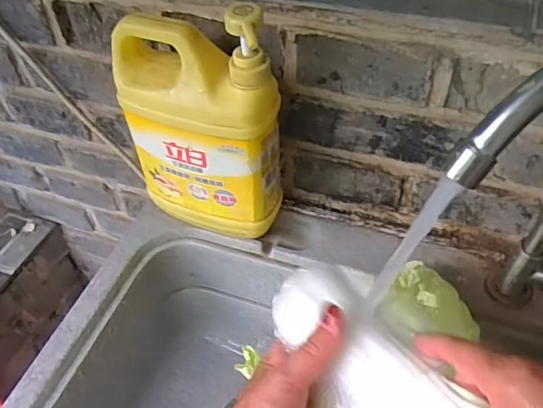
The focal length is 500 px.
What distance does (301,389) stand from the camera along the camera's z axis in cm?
30.5

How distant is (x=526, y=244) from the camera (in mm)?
431

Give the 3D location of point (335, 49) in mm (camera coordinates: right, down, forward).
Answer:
(54, -130, 425)

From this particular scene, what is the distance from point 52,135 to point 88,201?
5.00 inches

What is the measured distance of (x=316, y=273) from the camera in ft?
1.20

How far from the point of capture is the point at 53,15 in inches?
20.47

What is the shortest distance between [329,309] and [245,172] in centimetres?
17.6

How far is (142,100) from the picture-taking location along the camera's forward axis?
1.447 feet

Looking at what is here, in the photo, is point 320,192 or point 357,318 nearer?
point 357,318

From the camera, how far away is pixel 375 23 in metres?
0.40

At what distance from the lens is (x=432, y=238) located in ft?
1.73

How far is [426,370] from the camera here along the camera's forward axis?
1.007 feet

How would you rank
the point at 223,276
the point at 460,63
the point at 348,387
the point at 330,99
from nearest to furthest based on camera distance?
the point at 348,387, the point at 460,63, the point at 330,99, the point at 223,276

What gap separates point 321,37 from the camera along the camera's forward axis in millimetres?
425

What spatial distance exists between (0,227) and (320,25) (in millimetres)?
658

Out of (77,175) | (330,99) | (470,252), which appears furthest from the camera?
(77,175)

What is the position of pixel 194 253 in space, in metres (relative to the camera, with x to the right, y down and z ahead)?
(-0.088, 0.056, 0.566)

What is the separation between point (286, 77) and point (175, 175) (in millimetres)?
143

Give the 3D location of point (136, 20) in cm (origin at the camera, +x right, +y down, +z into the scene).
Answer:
(-11.0, -15.0, 41.2)

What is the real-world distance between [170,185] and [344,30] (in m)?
0.22

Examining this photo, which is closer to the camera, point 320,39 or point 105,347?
point 320,39

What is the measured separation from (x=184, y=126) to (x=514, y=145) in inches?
11.07

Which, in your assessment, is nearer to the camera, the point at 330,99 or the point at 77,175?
the point at 330,99
